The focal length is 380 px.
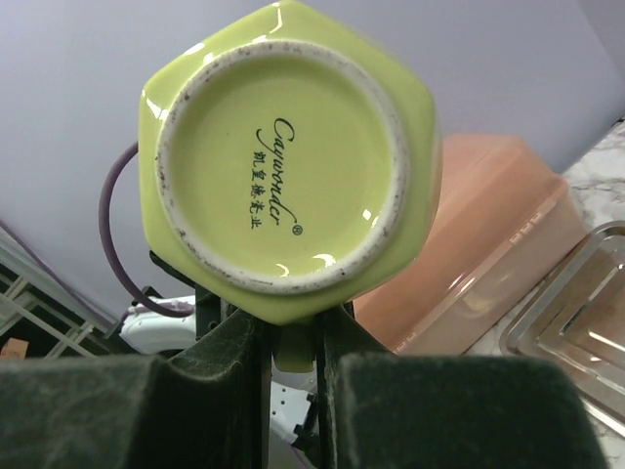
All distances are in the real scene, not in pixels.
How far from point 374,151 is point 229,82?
3.0 cm

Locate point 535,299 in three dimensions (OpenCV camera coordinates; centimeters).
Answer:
(33.2, 9.4, 57.3)

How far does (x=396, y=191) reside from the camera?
71 millimetres

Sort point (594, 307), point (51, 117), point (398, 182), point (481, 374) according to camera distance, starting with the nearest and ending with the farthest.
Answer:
point (481, 374), point (398, 182), point (594, 307), point (51, 117)

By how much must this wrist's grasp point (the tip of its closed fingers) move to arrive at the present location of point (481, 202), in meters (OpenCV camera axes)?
(0.234, -0.067, 0.375)

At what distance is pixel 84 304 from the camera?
2.449 ft

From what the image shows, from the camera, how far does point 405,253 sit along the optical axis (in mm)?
76

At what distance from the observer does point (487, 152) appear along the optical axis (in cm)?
53.6

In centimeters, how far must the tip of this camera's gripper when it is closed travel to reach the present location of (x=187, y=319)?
30.5

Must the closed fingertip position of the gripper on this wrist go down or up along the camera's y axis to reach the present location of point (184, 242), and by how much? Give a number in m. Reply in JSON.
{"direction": "up", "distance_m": 0.018}

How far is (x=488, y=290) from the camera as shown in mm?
554

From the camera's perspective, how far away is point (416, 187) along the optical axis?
0.07 m

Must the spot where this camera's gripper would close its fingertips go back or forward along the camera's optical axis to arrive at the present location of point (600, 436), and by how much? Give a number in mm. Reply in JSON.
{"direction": "forward", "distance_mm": 249}

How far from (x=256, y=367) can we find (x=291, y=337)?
2.9cm

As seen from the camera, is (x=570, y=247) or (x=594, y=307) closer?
(x=594, y=307)

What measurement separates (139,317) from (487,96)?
0.70m

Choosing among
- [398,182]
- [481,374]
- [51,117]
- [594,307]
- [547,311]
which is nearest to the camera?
[481,374]

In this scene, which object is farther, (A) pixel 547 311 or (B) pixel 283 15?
(A) pixel 547 311

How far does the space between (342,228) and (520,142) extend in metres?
0.54

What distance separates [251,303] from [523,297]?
61.6 centimetres

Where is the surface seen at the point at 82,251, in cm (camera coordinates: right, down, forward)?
(-44.1, 2.7, 71.7)

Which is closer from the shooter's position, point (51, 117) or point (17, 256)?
point (51, 117)

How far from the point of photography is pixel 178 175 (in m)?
0.07

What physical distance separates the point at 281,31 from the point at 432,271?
50.6 cm

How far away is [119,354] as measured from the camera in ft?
1.62

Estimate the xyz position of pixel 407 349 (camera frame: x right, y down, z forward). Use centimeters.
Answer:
(13.3, 16.2, 55.3)

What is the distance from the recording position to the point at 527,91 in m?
0.72
